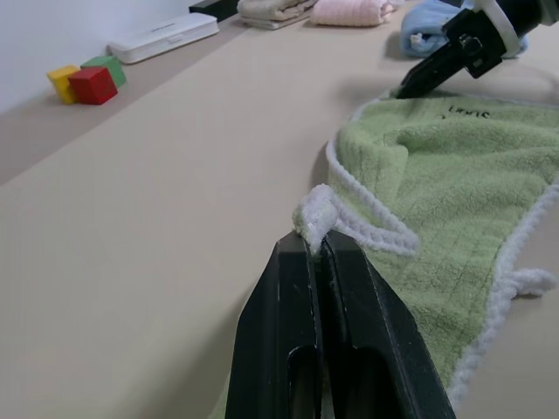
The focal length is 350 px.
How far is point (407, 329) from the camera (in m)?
0.062
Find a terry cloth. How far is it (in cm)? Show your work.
Position in the image: (474, 150)
Edge pixels: (344, 126), (546, 290)
Span in the image = sqrt((546 - 344)^2 + (290 - 126)^2) = 260 px
Physical span ≈ 18.7 cm
Depth = focal length * physical span / span in the image = 350 * 18.7 / 260 = 25.2 cm
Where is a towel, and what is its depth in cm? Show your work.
Position in the image: (369, 13)
Edge pixels: (312, 13), (391, 13)
Span in the image = 391 - 312 = 79 px
Physical span ≈ 14.3 cm
Depth = focal length * physical span / span in the image = 350 * 14.3 / 79 = 63.4 cm
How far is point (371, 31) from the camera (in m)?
0.583
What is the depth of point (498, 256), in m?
0.189
